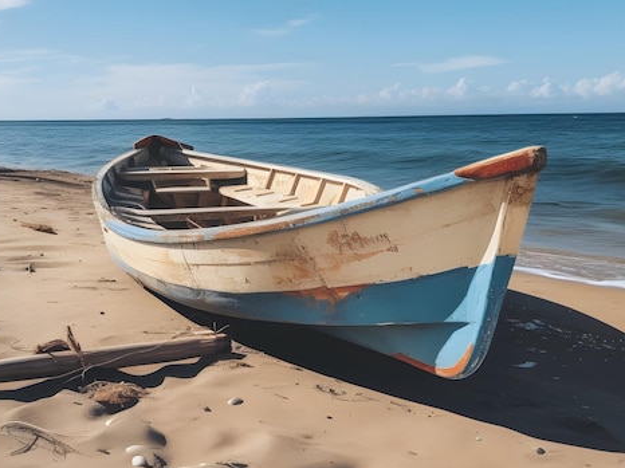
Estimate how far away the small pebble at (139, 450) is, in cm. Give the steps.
Edge pixels: (125, 450), (150, 450)
True span ≈ 11.2 cm
Apparent span = 150 - 125 = 25 px
Focal length ≈ 630 px
Distance from the camera = focal length · true span / apparent span = 630 · 11.2 / 25 = 282.2 cm
